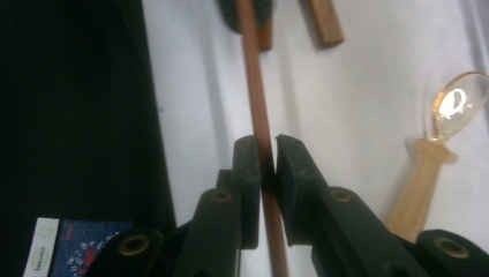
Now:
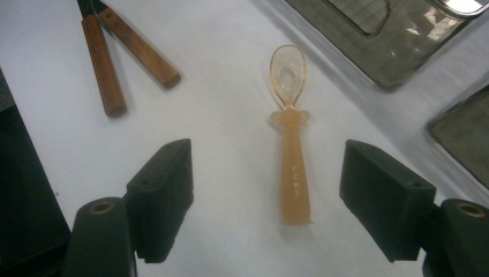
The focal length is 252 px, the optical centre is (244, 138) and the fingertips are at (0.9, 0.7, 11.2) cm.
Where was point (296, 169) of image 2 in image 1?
[423, 212]
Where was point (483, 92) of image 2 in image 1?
out of view
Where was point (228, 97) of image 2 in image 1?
[379, 93]
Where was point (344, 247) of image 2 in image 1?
out of view
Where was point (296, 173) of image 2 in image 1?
[422, 216]
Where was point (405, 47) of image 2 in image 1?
out of view
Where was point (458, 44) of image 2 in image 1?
out of view
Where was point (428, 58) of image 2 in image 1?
out of view
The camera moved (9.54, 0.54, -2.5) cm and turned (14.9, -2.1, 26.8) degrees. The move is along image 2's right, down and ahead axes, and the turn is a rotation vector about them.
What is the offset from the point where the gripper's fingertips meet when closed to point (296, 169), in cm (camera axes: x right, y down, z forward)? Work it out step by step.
Same point in image 1: (423, 212)
Lens distortion: small
Without the rotation = (423, 212) rotated by (-14.9, 2.1, -26.8) degrees = (482, 186)
Parallax in x = 482 - 296 = 186 px
Pixels from centre = 482 - 244 = 238 px
Depth = (focal length * move right - pixels from centre * move ahead) / parallax = (252 * 9.54 - 238 * (-2.5)) / 186 = (2404.08 - (-595)) / 186 = 2999.08 / 186 = 16.1 cm
Right of the camera = (x - centre x) * depth / focal length = (296 - 244) * 16.1 / 252 = 3.3 cm
Down from the camera = (y - centre y) * depth / focal length = (169 - 138) * 16.1 / 252 = 2.0 cm
From the fingertips = (right, down, depth) - fingertips = (3.3, 2.0, 16.1) - (0.9, 0.7, 11.2) = (2.4, 1.3, 4.9) cm
Between the fingers? no
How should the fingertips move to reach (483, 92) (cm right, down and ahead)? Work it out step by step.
Same point in image 1: out of view, so can't triangulate
Estimated depth: about 13.4 cm
Right of the camera: about 12.9 cm
Down from the camera: about -2.5 cm
From the fingertips = (right, down, depth) - fingertips = (12.9, -2.5, 13.4) - (0.9, 0.7, 11.2) = (12.0, -3.2, 2.2) cm
Between the fingers? no
